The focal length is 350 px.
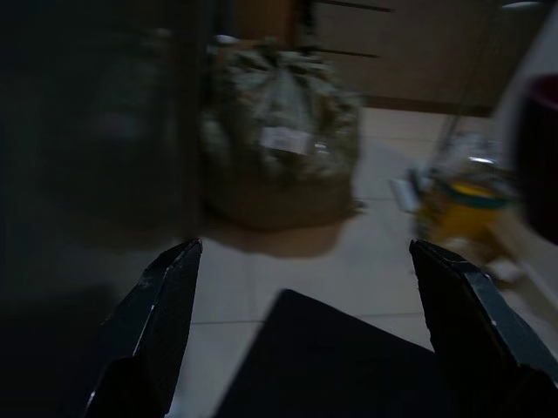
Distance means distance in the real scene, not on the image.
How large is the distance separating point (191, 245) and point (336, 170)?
0.98 metres

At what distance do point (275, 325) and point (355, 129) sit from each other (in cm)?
63.0

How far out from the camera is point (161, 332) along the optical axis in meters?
0.08

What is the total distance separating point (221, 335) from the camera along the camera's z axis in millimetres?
906

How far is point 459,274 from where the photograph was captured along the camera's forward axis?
84mm

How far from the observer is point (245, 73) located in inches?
40.27

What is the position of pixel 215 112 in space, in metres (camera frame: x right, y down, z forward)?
(-0.190, -0.280, 1.017)

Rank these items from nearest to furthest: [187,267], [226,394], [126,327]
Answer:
[126,327], [187,267], [226,394]

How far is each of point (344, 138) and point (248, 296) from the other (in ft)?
1.80

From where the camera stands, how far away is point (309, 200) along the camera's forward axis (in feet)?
3.55

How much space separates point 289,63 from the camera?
3.603 ft

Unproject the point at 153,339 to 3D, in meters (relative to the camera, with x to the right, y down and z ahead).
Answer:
(-0.026, 0.027, 0.072)

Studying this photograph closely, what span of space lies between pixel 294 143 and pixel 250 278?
414mm

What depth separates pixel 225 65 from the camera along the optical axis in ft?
3.33

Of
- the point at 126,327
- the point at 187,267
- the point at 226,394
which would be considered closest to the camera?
the point at 126,327

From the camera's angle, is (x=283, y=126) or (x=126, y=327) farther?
(x=283, y=126)

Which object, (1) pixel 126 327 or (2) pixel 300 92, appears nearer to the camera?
(1) pixel 126 327

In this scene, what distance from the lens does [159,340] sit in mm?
75

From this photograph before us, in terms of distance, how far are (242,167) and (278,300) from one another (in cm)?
39.4

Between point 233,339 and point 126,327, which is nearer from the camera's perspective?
point 126,327

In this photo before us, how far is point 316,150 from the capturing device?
1.03 m

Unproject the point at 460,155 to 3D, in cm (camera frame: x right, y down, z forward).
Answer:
(59.3, -17.8, 115.6)

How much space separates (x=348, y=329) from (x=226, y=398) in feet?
1.19
